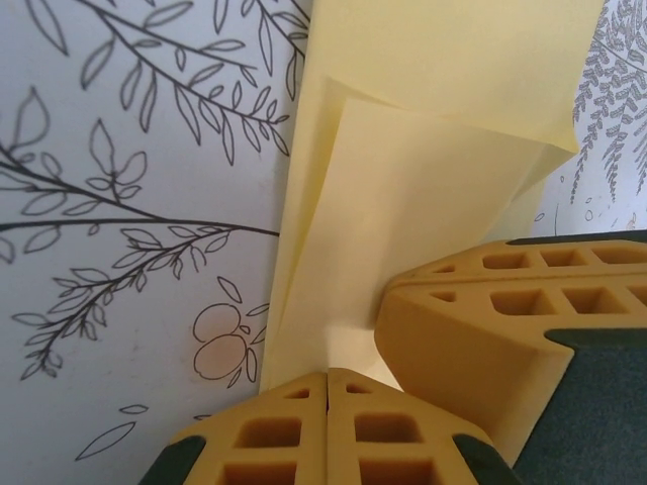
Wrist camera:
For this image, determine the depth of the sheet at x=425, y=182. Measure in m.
0.087 m
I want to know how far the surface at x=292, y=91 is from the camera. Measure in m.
0.063 m
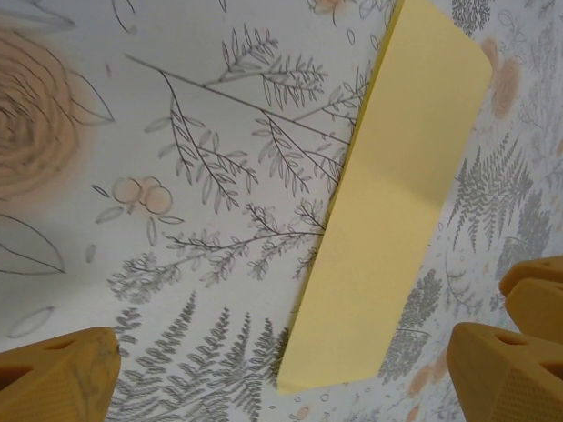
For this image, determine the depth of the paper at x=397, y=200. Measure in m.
0.202 m
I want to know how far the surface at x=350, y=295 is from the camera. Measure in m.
0.199 m
